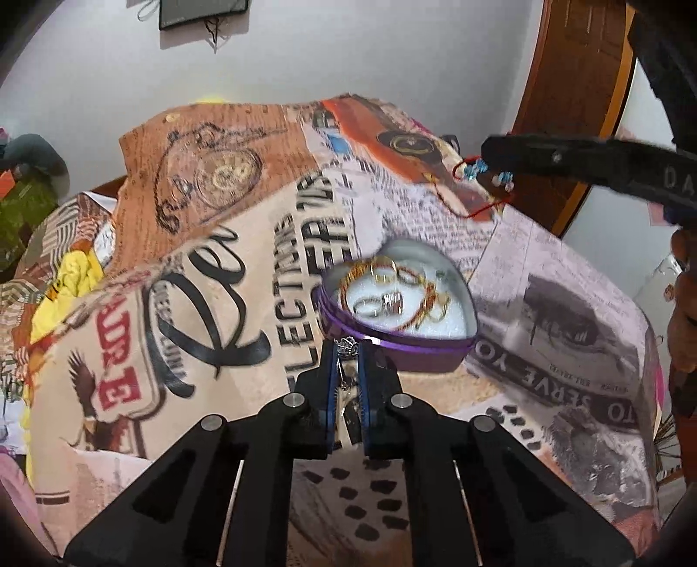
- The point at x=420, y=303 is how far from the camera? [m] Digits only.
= 0.168
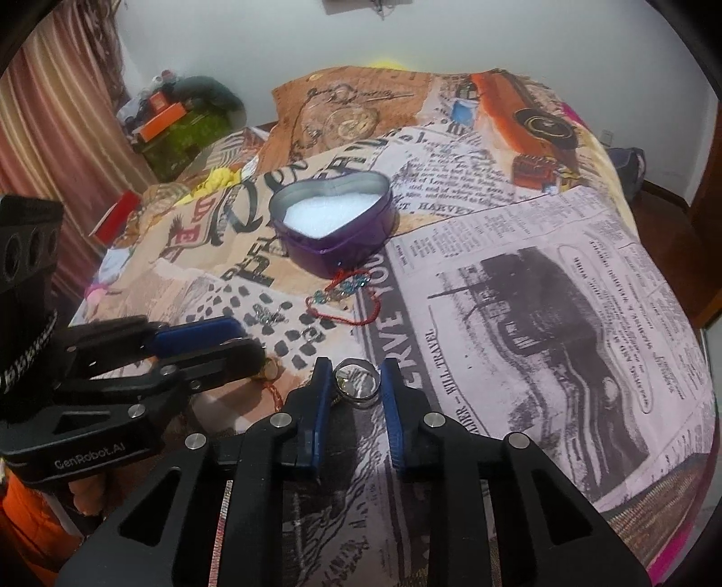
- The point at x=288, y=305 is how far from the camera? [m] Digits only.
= 0.182
